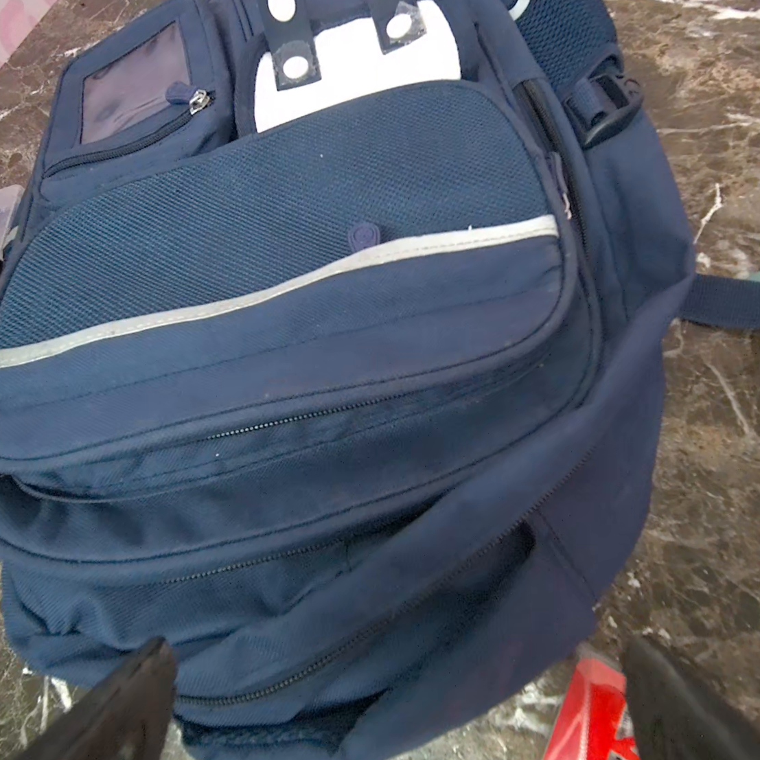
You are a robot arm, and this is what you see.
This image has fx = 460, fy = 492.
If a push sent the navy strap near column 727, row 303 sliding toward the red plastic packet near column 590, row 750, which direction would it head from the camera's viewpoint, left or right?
Left.

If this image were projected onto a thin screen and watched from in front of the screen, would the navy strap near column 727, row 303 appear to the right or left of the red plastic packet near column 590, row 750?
Right.

